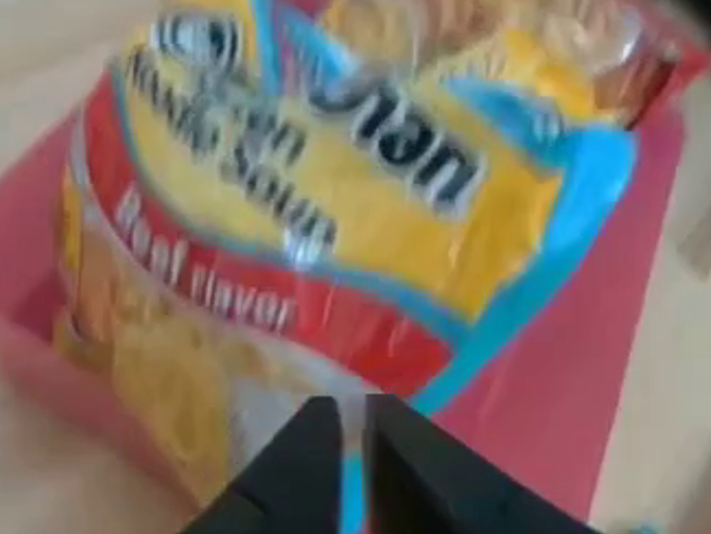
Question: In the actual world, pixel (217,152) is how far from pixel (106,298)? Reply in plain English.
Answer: I get 4.0 cm.

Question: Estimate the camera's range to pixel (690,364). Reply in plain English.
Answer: About 36.2 cm.

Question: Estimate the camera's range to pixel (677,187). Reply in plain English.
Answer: Looks like 42.4 cm.

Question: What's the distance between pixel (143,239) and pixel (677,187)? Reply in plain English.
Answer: Roughly 36.7 cm in a straight line.

